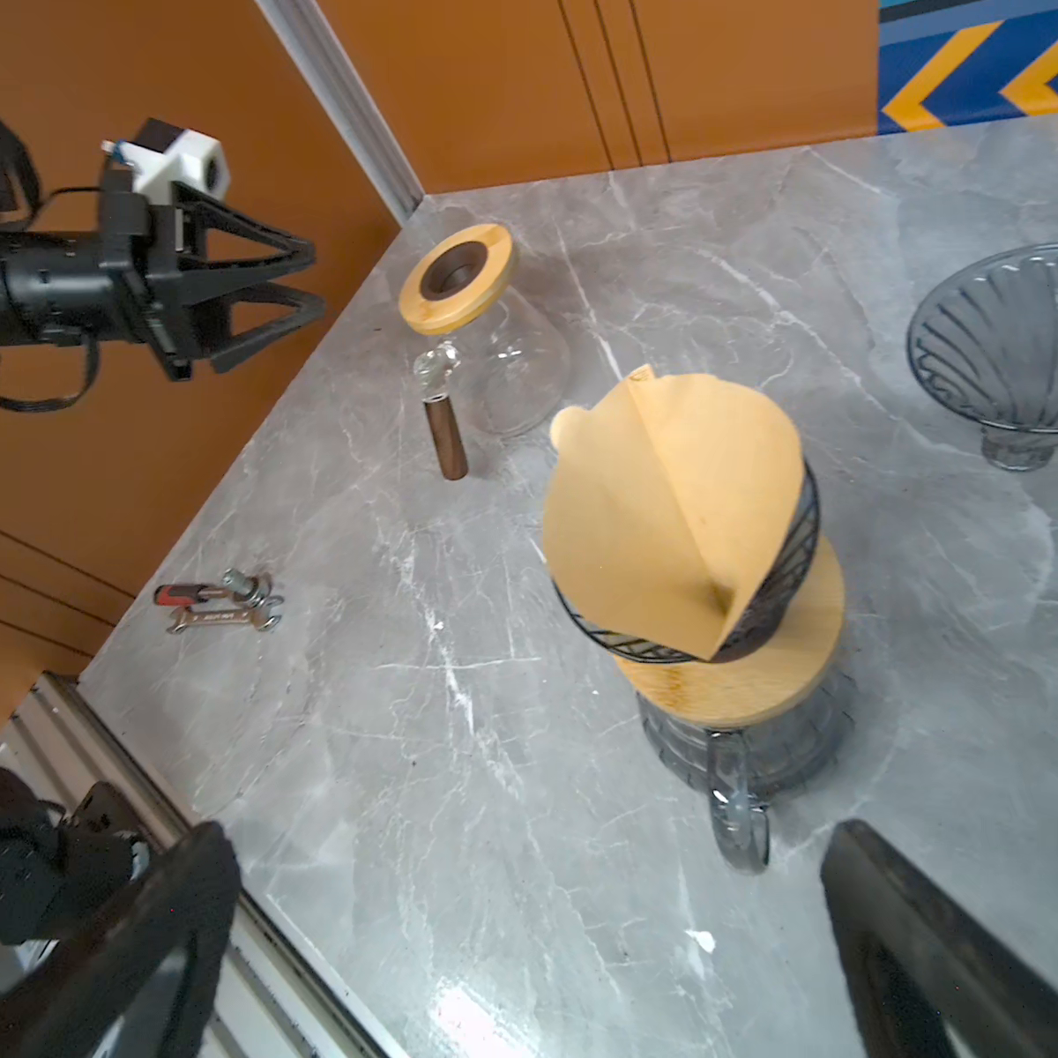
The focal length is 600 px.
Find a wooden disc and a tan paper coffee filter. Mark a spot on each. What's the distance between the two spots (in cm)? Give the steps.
Wooden disc: at (742, 692), depth ≈ 22.6 cm
Tan paper coffee filter: at (677, 479), depth ≈ 23.5 cm
Gap in the image plane ≈ 8.0 cm
Depth gap = 23.5 − 22.6 = 0.9 cm
Distance = √(gap in the image plane² + depth gap²) = √(8.0² + 0.9²) = 8.1 cm
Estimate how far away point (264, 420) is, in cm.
71.9
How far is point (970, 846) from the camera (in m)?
0.259
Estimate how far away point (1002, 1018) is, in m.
0.060
